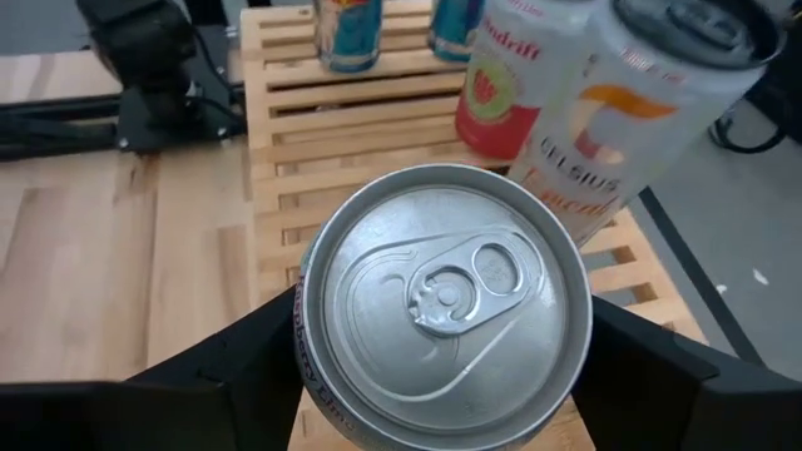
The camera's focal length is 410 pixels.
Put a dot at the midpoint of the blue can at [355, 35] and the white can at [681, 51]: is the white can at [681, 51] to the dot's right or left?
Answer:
Right.
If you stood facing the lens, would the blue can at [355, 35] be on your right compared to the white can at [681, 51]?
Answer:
Yes.
